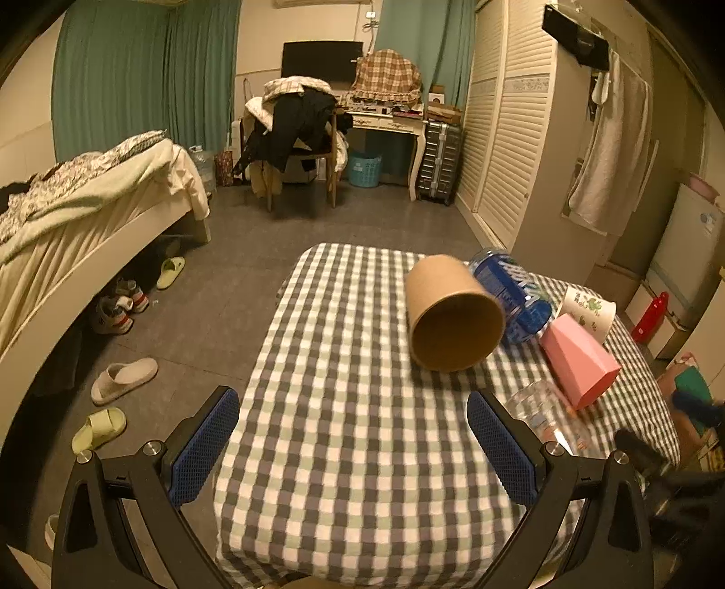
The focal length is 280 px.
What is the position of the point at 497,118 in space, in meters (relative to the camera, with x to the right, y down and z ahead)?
(0.982, -1.306, 1.365)

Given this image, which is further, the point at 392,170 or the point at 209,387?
the point at 392,170

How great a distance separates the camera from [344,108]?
5.969 feet

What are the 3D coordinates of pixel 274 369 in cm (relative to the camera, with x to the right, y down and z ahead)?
(-6.9, 5.3, 23.7)

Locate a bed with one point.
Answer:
(82, 227)

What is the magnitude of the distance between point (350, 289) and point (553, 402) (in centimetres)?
26.9

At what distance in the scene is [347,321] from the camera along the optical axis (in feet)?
0.954

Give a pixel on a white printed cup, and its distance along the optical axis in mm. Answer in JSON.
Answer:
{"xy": [588, 308], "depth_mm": 271}

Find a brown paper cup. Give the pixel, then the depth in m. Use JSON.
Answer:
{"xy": [451, 315], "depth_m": 0.290}

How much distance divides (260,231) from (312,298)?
1.462 meters

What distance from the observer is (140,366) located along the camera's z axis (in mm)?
750

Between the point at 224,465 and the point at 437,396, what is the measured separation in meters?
0.184

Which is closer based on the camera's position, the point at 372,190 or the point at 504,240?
the point at 504,240

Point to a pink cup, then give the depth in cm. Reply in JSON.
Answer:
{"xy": [578, 362], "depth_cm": 21.1}

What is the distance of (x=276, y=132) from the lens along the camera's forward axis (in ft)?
4.116

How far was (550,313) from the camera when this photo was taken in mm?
260

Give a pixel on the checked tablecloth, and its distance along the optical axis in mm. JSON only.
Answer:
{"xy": [353, 408], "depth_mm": 216}

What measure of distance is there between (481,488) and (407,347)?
153 mm

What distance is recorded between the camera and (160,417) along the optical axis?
25.81 inches

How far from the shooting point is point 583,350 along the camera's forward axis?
21.1cm

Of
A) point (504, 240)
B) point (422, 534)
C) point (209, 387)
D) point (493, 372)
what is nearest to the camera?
point (422, 534)

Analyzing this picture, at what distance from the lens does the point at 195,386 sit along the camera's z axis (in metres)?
0.767

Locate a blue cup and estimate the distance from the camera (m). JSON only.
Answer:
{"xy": [510, 295], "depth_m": 0.266}
